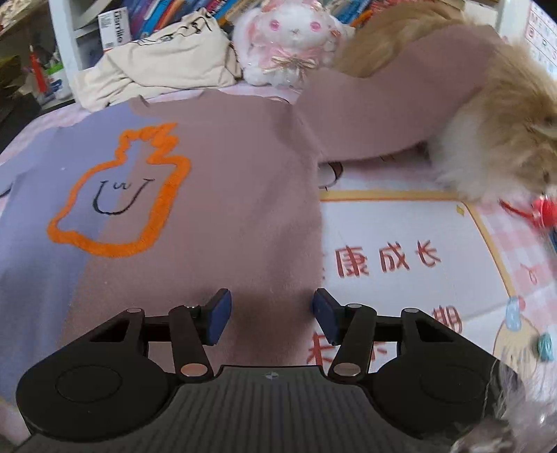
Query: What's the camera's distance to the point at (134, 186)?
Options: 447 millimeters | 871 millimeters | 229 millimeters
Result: 229 millimeters
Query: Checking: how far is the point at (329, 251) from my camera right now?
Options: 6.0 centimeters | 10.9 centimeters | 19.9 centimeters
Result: 19.9 centimeters
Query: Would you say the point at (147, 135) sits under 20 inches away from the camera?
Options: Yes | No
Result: Yes
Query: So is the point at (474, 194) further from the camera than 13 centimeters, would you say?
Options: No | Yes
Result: Yes
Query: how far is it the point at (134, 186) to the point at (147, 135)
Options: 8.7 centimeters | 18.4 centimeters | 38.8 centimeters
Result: 8.7 centimeters
